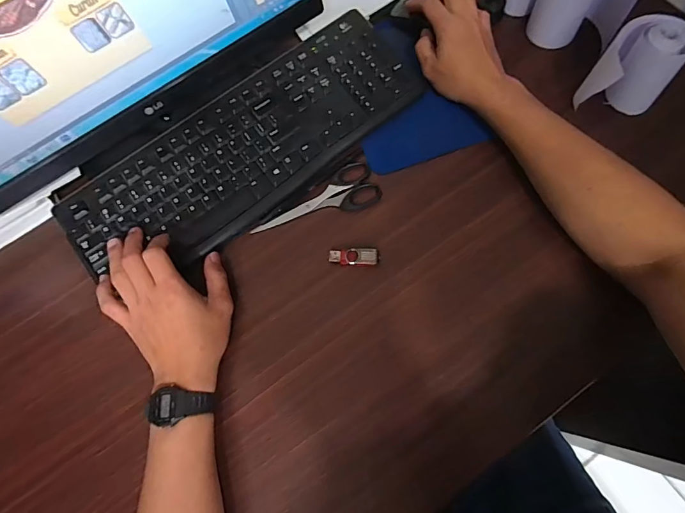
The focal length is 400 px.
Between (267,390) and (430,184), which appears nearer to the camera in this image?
(267,390)

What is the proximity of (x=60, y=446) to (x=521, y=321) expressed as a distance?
1.641 ft

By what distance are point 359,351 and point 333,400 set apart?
5.5cm

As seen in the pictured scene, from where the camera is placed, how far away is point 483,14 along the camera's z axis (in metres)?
0.48

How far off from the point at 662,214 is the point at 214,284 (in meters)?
0.43

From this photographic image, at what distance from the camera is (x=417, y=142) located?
0.47 meters

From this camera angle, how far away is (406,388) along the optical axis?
0.40 metres

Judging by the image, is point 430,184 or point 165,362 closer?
point 165,362

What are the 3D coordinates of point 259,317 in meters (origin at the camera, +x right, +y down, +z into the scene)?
(-0.089, 0.066, 0.431)

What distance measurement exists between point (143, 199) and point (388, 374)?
0.34 meters

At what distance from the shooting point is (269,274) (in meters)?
0.44

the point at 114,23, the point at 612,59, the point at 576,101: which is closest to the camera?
the point at 114,23

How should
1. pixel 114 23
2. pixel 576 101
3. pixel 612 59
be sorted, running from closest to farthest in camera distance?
1. pixel 114 23
2. pixel 612 59
3. pixel 576 101

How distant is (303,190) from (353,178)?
0.06m

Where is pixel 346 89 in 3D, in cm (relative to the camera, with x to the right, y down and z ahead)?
(0.5, -20.3, 48.1)

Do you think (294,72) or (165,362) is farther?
(294,72)

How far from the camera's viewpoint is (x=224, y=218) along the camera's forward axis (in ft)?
1.50

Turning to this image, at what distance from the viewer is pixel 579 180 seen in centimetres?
37.7

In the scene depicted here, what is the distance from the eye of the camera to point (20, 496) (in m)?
0.39

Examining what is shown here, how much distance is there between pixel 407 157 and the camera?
0.47 meters

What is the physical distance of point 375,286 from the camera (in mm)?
426

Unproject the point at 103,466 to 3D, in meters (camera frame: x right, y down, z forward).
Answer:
(-0.249, 0.220, 0.421)

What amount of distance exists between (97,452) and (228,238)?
0.26 meters
